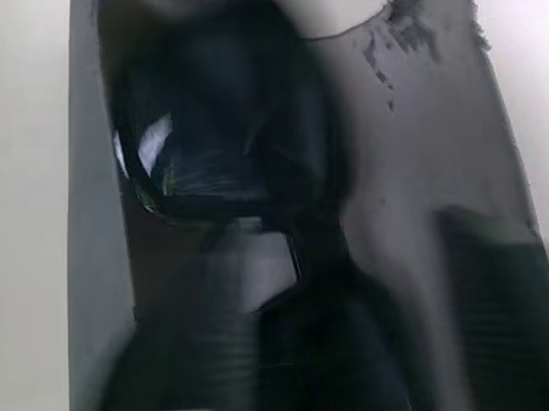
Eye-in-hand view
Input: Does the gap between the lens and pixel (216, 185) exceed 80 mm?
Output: Yes
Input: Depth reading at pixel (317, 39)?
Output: Roughly 167 mm
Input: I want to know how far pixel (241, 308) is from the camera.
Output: Roughly 76 mm
